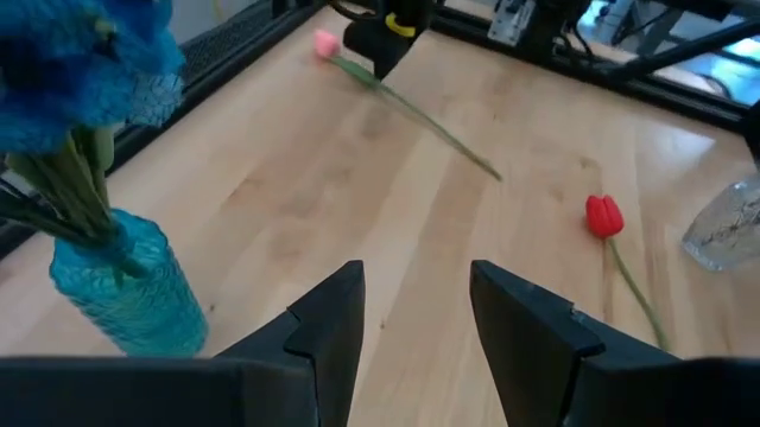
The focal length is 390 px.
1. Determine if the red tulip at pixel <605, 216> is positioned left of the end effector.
no
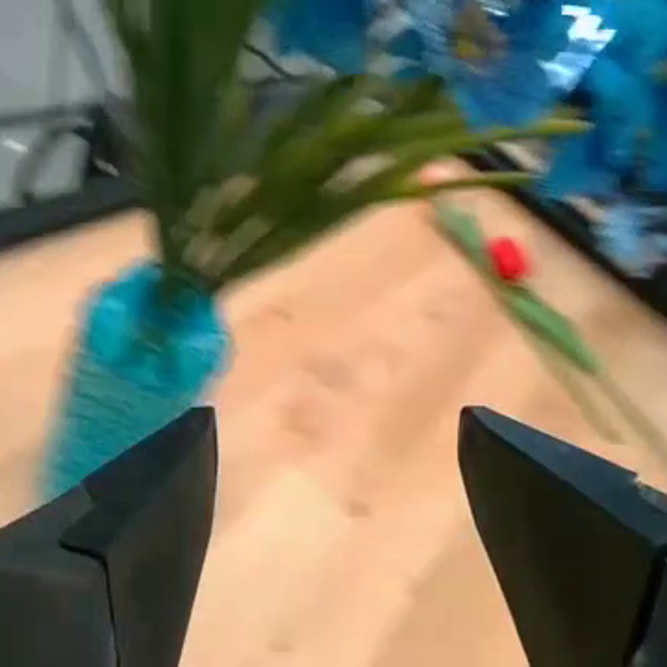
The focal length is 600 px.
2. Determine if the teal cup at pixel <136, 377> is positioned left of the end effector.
yes
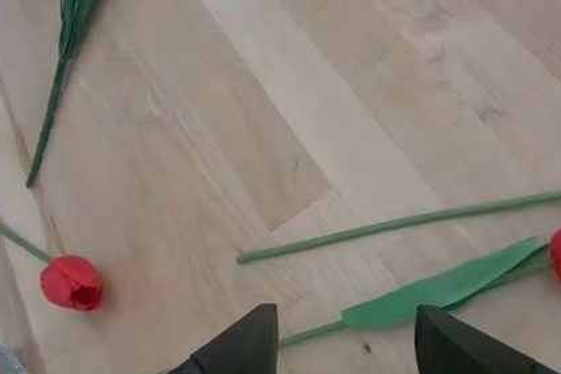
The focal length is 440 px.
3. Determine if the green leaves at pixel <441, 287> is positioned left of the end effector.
no
